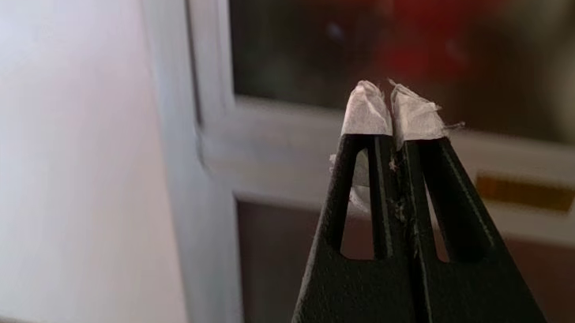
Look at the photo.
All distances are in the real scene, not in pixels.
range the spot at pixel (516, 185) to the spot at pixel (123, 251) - 0.77 meters
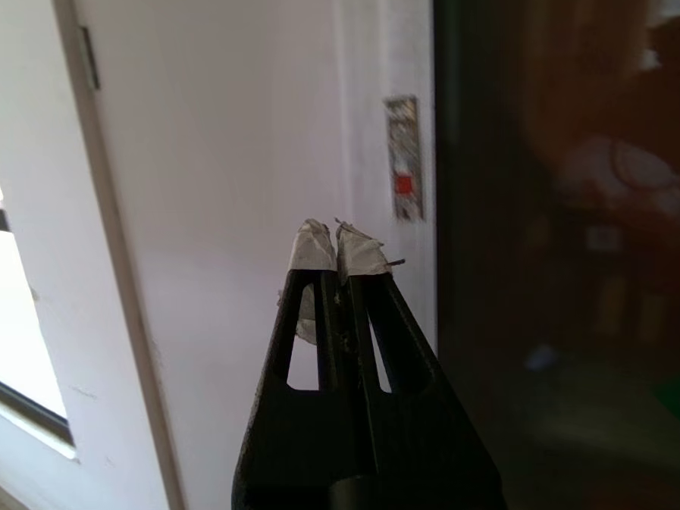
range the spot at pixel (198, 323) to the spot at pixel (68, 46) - 0.53 meters
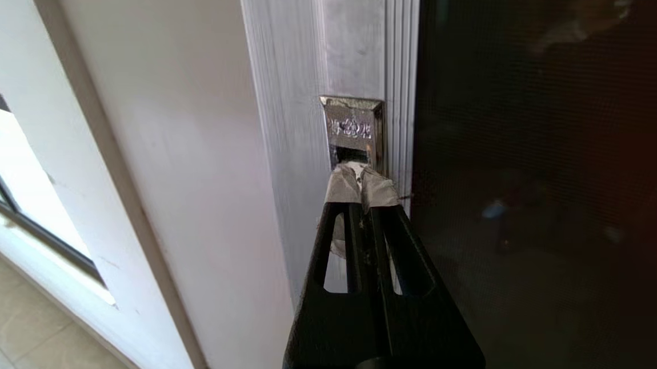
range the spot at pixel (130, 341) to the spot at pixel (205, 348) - 0.51 meters
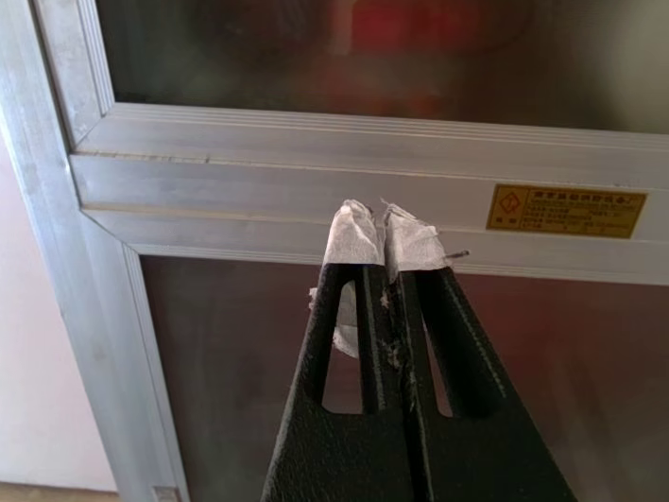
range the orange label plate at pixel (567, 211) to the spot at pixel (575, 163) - 0.03 meters
